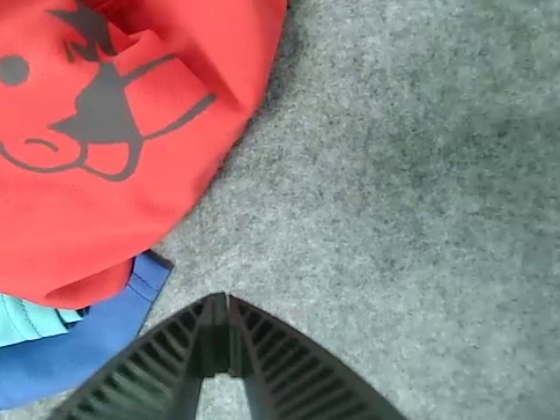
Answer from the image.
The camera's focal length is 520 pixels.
Between the red shirt at (64, 103) and the blue shirt at (17, 363), the one that lies farther from the camera is the blue shirt.
Weighing pixel (456, 346) against pixel (88, 174) for camera distance, the nearer is pixel (88, 174).
Along the camera's viewing axis, pixel (515, 71) is 20.6 cm out.
Comparing pixel (282, 358) and pixel (456, 53), the smaller distance from the camera belongs to pixel (282, 358).
The distance from pixel (463, 56) to pixel (430, 39) is 1.4 cm.
The real-world distance between pixel (456, 53) and the blue shirt at (17, 363) is approximately 22.6 cm.
The vector from the red shirt at (64, 103) to pixel (88, 174) has a length of 3.0 cm.
